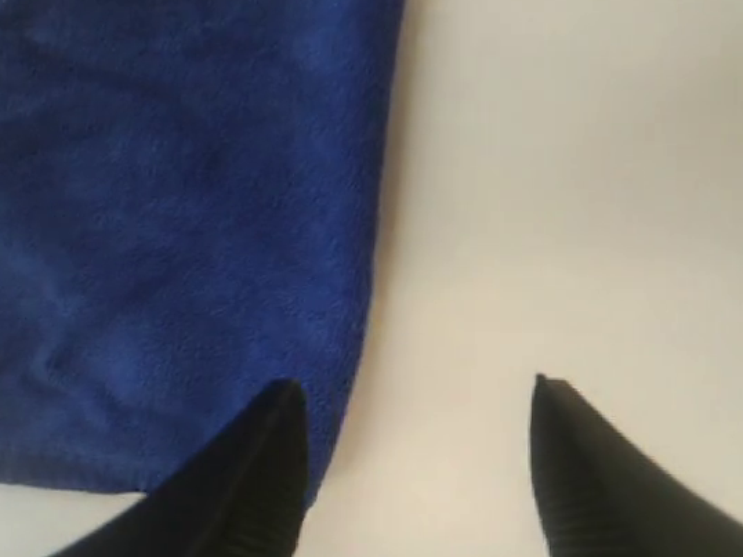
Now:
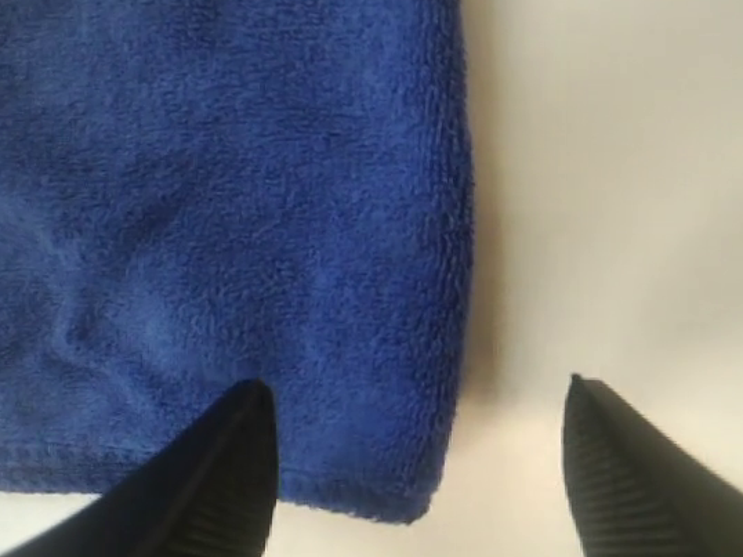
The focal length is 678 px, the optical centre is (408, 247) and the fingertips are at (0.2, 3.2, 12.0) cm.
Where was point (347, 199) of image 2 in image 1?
[284, 300]
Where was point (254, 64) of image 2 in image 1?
[236, 204]
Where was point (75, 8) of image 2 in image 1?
[112, 138]
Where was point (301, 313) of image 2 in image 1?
[237, 372]
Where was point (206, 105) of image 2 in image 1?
[197, 222]
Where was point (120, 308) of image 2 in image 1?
[96, 350]
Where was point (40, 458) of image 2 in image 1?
[3, 455]
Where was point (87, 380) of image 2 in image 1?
[54, 399]
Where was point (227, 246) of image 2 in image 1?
[191, 318]
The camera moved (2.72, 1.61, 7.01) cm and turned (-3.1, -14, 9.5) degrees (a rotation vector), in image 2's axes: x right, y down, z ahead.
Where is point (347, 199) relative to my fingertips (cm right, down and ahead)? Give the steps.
Same point in image 1: (284, 300)
Lens distortion: small
With the camera's turn undone = (284, 300) rotated by (3.1, 14, -9.5) degrees = (458, 269)
Disparity in x = 458 - 347 = 111 px
Pixels from centre = 458 - 408 = 50 px
Depth = (focal length * move right - pixels from centre * move ahead) / disparity = (678 * 2.72 - 50 * 7.01) / 111 = (1844.16 - 350.5) / 111 = 1493.66 / 111 = 13.5 cm
Right of the camera = (x - centre x) * depth / focal length = (347 - 408) * 13.5 / 678 = -1.2 cm
Down from the camera = (y - centre y) * depth / focal length = (199 - 247) * 13.5 / 678 = -1.0 cm
From the fingertips = (right, down, depth) - fingertips = (-1.2, -1.0, 13.5) - (0.2, 3.2, 12.0) = (-1.4, -4.2, 1.5) cm
If I closed now, would that point be between the fingertips? no
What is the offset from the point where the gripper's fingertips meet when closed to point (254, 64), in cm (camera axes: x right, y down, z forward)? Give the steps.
Same point in image 1: (236, 204)
Lens distortion: small
With the camera's turn undone = (236, 204) rotated by (3.1, 14, -9.5) degrees = (397, 184)
Disparity in x = 397 - 254 = 143 px
Pixels from centre = 397 - 408 = -11 px
Depth = (focal length * move right - pixels from centre * move ahead) / disparity = (678 * 2.72 - (-11) * 7.01) / 143 = (1844.16 - (-77.11)) / 143 = 1921.27 / 143 = 13.4 cm
Right of the camera = (x - centre x) * depth / focal length = (254 - 408) * 13.4 / 678 = -3.0 cm
Down from the camera = (y - centre y) * depth / focal length = (64 - 247) * 13.4 / 678 = -3.6 cm
From the fingertips = (right, down, depth) - fingertips = (-3.0, -3.6, 13.4) - (0.2, 3.2, 12.0) = (-3.2, -6.8, 1.4) cm
If I closed now, would that point be between the fingertips? no
